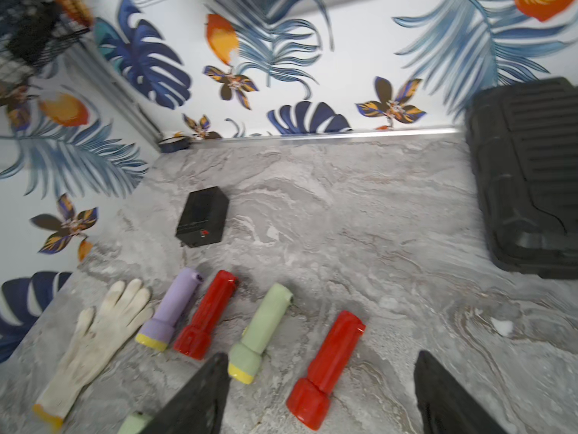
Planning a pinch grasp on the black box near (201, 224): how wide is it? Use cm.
about 8.0 cm
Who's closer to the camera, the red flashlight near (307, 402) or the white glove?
the red flashlight
